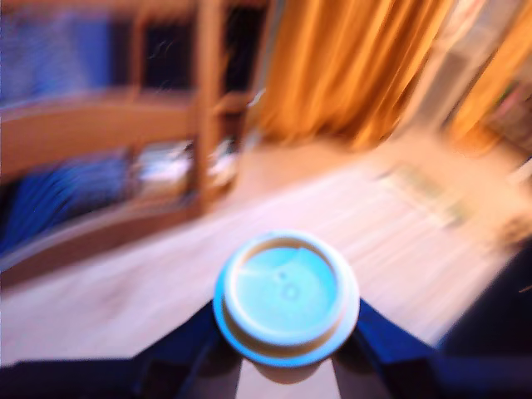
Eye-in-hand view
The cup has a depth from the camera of 90 mm.
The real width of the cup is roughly 33 mm.
